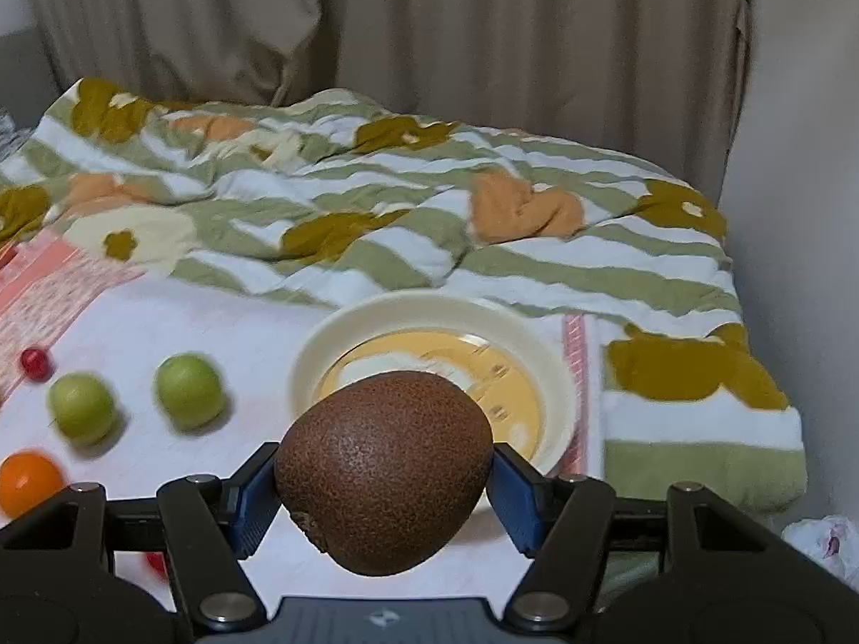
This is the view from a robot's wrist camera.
How far is the cherry tomato at (34, 363) located from the brown kiwi at (384, 470)? Give it in mm. Just the number.
413
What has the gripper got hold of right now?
A brown kiwi
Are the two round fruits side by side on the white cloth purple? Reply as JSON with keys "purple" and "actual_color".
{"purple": false, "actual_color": "green"}
Could you estimate how far the flowered green-striped quilt at (375, 209) is from the camera? Give it in mm. Just the number.
947
I'm about to grab the brown kiwi at (384, 470). How wide is it? Give it in mm. Just the number.
53
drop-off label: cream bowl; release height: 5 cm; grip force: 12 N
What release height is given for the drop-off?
5 cm
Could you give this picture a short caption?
Fruit and a bowl by a rumpled quilt
